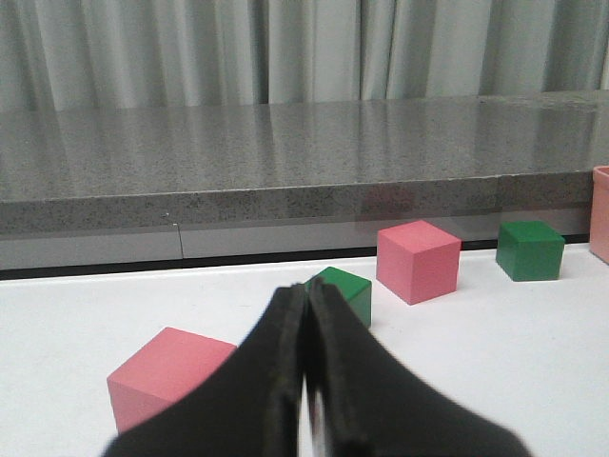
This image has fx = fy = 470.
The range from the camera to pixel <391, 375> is 8 centimeters.
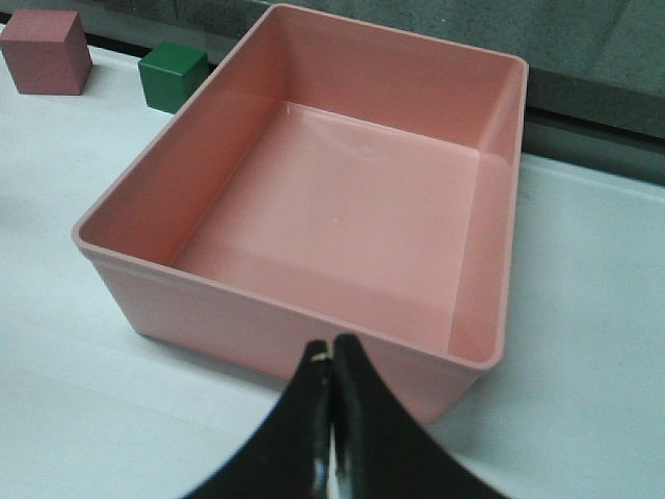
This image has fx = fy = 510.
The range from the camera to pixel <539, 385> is 36 centimeters.
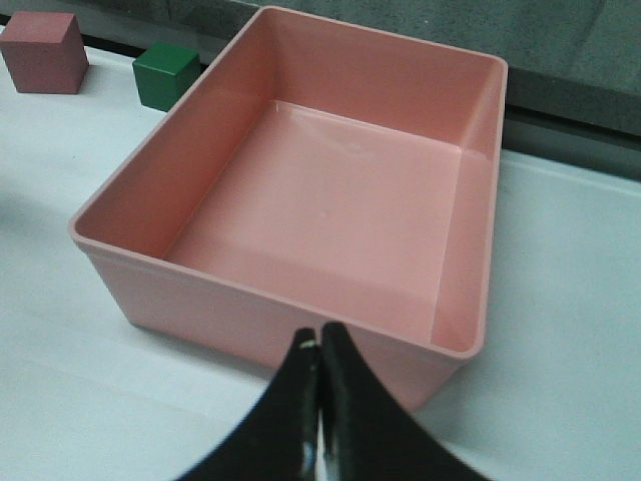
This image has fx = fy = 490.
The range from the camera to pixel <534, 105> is 49 centimeters.
